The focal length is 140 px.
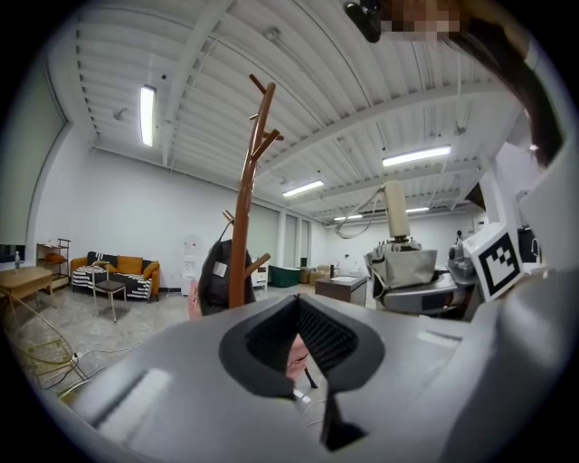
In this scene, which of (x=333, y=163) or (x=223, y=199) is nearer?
(x=333, y=163)

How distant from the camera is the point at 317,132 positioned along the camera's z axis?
1757 mm

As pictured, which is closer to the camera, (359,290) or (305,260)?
(359,290)

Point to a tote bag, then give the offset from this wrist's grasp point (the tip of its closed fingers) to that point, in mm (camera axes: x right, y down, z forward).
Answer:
[398, 258], offset (126, -18, 34)

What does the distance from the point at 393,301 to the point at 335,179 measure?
3.37 metres

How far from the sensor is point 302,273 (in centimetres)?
441.2

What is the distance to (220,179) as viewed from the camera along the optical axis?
299.6cm

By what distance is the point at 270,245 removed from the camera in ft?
13.94

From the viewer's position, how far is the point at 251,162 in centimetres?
30.2

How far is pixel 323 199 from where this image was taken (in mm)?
3860

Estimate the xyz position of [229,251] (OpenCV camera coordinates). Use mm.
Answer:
(-150, 53, 306)

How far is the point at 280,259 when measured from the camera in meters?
4.38

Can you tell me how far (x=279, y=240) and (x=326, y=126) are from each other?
348.1 centimetres

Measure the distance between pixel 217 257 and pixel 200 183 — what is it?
3.43m

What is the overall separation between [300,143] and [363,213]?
3934mm

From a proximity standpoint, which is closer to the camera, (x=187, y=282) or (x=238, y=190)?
(x=187, y=282)

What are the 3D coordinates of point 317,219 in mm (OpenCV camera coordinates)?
(1007, -412, 5204)

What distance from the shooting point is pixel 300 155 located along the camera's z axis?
93.08 inches

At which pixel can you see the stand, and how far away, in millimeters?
[242,218], 286 millimeters
